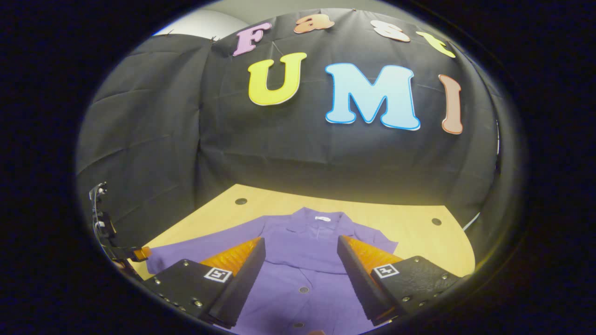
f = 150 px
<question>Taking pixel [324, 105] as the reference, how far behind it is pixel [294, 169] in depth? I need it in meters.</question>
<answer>0.122 m</answer>
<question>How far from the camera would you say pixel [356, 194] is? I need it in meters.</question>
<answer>0.592 m</answer>
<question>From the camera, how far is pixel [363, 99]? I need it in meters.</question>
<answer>0.456 m</answer>
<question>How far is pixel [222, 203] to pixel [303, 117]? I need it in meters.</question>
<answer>0.535 m</answer>
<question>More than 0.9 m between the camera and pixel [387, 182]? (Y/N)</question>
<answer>N</answer>
